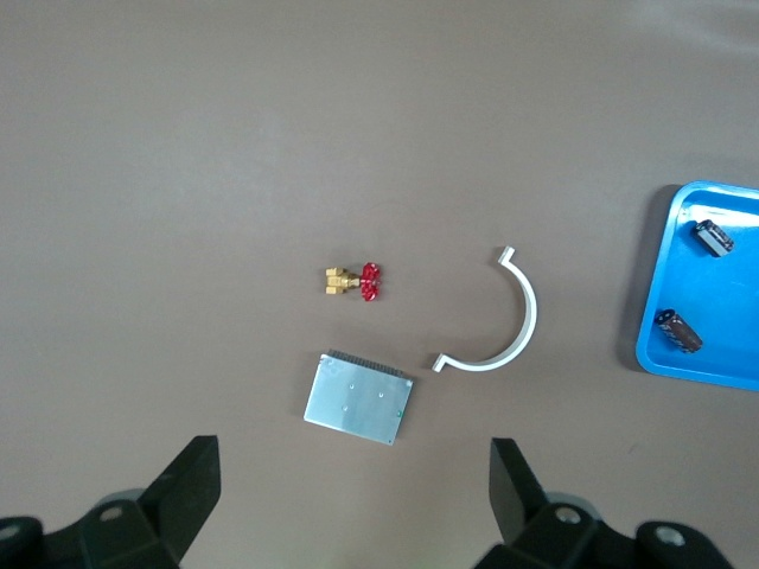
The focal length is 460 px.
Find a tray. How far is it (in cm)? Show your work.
Location: (713, 291)
Opposite edges: (695, 379), (727, 185)
Size in pixels = √((727 - 695)² + (379 - 185)²) = 197 px
True size ≈ 26.2 cm
Depth = focal length × true size / size in pixels = 460 × 26.2 / 197 = 61.2 cm
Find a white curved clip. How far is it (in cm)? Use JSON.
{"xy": [499, 360], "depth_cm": 63.6}
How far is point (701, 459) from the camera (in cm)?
67.2
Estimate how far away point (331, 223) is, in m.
0.639
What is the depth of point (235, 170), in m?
0.632
